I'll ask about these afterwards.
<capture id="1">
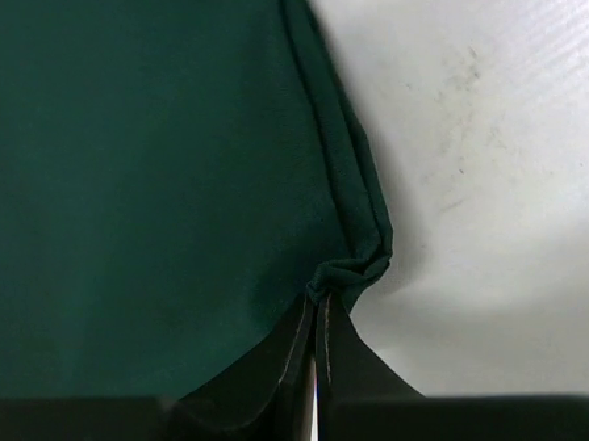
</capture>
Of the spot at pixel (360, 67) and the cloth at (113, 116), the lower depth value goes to the spot at pixel (360, 67).
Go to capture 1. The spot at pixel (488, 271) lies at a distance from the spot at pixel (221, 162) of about 103 mm.
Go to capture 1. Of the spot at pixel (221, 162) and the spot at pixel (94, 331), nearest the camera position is the spot at pixel (221, 162).
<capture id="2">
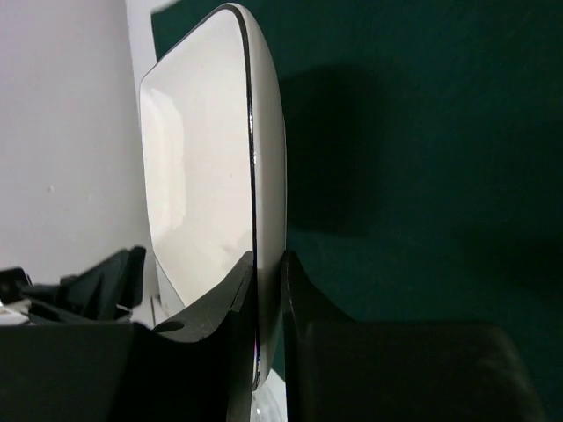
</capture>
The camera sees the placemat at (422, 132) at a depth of 160 mm.
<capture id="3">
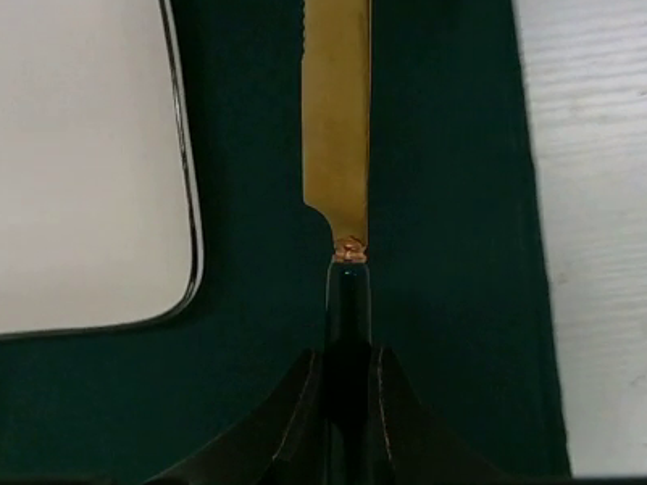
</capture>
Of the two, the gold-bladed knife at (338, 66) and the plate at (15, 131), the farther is the plate.
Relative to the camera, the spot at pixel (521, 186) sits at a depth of 217 mm.
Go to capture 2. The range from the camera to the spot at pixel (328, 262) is 233 mm.
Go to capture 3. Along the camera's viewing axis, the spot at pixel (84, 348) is 271 mm out.
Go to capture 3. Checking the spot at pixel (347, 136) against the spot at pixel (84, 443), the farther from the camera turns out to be the spot at pixel (84, 443).
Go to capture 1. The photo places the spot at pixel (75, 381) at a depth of 283 mm.
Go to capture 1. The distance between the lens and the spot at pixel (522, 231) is 146 mm.
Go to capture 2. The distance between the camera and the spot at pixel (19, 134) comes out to 625 mm.
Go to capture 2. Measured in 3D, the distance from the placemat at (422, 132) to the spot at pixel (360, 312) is 114 mm.
